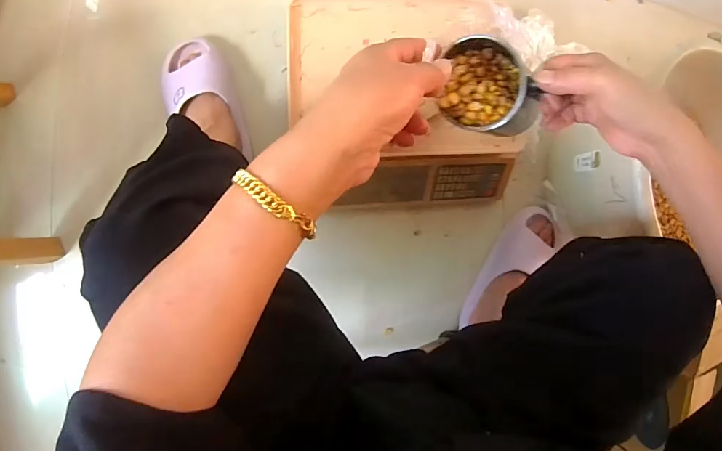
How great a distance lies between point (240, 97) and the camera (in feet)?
2.150

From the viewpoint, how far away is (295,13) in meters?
0.560

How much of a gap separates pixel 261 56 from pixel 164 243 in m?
0.513

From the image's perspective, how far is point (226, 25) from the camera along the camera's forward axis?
2.198 feet

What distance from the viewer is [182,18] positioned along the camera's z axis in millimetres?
660

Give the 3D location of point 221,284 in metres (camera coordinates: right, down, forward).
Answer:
(-0.070, 0.031, 0.219)

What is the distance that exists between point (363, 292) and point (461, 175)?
0.804 feet

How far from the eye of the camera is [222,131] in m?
0.569

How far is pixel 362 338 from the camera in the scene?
0.731 m

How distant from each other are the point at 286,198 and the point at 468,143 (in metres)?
0.430

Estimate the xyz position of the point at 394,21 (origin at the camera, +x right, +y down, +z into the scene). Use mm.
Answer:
(47, -281, 575)

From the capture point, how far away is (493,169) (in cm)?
65.7

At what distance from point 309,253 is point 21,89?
639 millimetres

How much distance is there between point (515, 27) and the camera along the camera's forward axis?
0.445 m

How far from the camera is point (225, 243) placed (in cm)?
22.3

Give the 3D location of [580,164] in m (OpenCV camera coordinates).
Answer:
(0.318, -0.082, 0.591)
